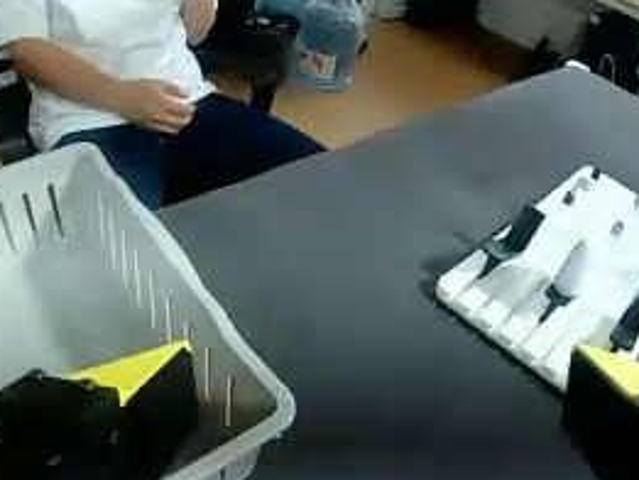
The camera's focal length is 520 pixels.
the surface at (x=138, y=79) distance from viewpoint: 863 mm
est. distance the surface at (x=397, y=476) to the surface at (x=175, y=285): 161 mm
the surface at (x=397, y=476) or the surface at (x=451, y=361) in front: the surface at (x=397, y=476)
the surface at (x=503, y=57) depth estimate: 2841 mm
